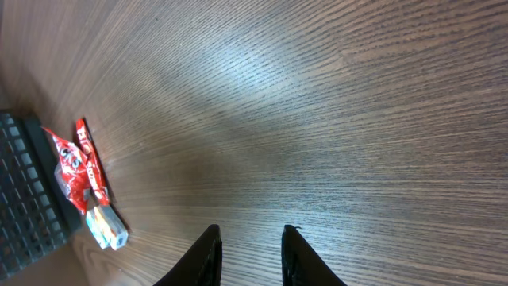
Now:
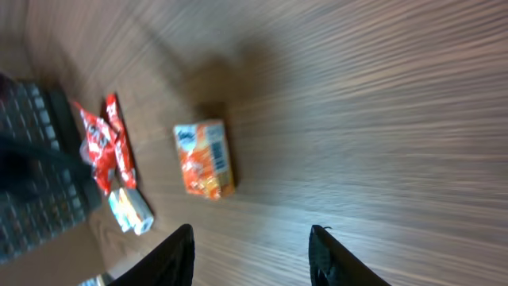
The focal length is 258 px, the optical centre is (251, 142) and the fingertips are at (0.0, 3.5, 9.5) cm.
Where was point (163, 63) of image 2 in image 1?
[120, 88]
